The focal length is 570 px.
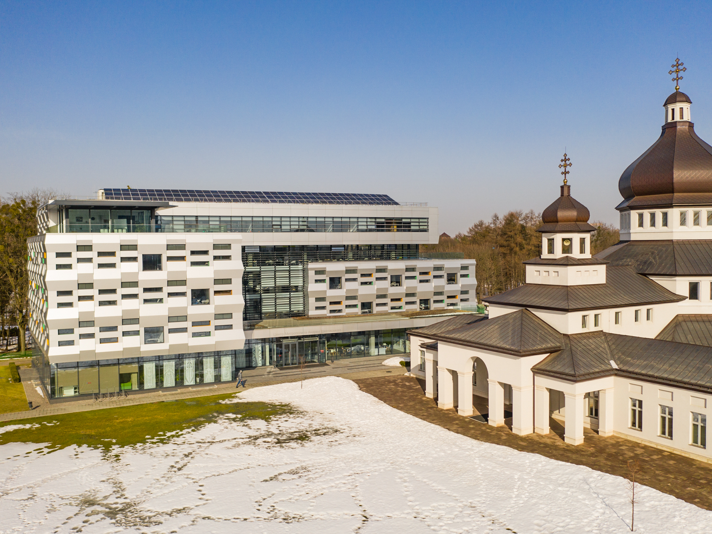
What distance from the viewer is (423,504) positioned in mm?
24089

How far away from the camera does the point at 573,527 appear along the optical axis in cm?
2172

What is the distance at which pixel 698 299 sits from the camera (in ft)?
125

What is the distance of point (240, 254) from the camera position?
46.0m

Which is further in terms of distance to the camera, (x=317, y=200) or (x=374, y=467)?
(x=317, y=200)

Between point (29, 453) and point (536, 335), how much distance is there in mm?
28803

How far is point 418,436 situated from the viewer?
3230 centimetres

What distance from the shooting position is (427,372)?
40.9 meters

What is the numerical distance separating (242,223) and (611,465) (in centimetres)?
4132

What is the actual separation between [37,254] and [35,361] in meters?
11.4

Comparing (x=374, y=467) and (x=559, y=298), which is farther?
(x=559, y=298)

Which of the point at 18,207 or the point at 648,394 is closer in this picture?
the point at 648,394

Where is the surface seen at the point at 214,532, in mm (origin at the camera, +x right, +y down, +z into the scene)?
(-5374, 10135, 21886)

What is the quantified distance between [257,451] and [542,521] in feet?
49.2

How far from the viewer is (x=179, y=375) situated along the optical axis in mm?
44719

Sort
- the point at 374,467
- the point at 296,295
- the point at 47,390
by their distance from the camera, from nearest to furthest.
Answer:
the point at 374,467
the point at 47,390
the point at 296,295

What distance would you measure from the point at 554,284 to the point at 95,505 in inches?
1128

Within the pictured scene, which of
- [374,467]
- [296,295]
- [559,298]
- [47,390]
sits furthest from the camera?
[296,295]

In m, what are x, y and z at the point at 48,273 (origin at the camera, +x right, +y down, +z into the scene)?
(-21.61, 0.46, 40.51)

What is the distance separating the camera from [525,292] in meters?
37.9

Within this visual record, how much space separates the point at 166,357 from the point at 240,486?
67.9 feet

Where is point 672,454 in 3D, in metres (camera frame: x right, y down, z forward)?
(15.85, 9.38, 28.42)

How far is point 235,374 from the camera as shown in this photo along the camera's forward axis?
155 feet
